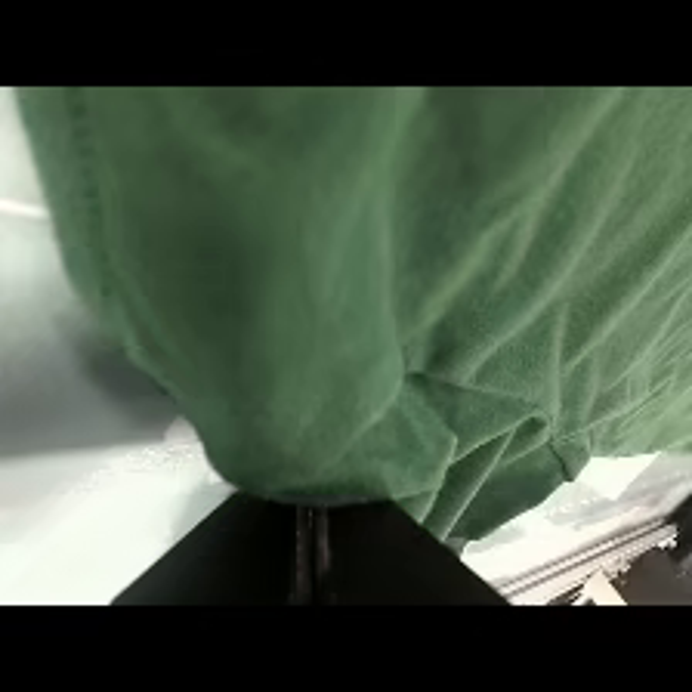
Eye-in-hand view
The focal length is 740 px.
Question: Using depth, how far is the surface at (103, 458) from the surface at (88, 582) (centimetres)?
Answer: about 4.2 centimetres

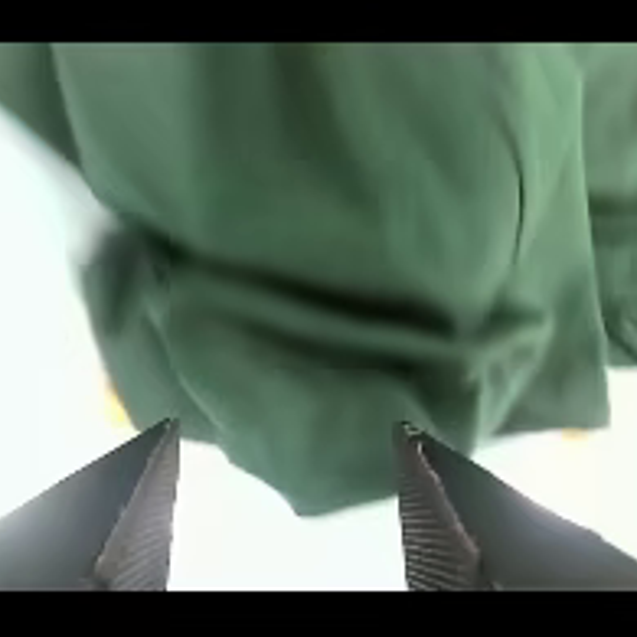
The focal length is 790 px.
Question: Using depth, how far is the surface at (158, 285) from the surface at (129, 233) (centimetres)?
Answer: about 1.8 centimetres

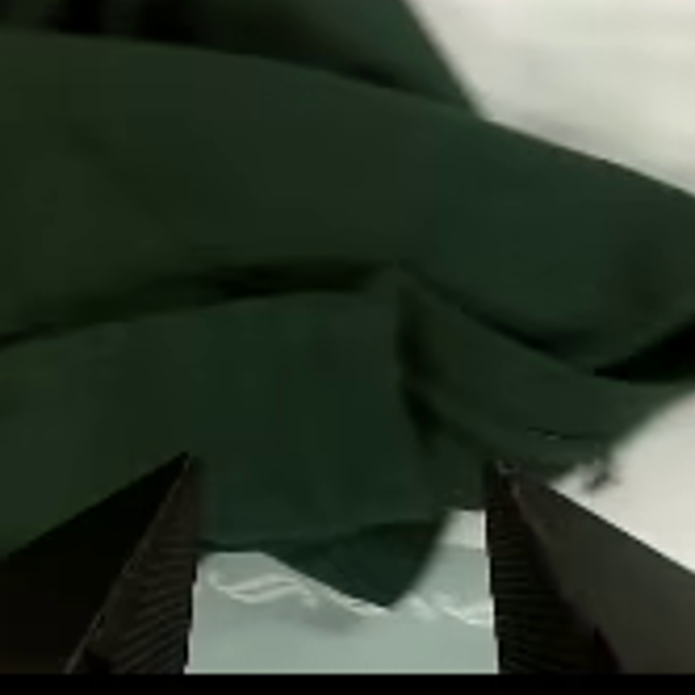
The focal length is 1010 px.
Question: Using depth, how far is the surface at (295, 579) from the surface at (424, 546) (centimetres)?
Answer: about 4.5 centimetres

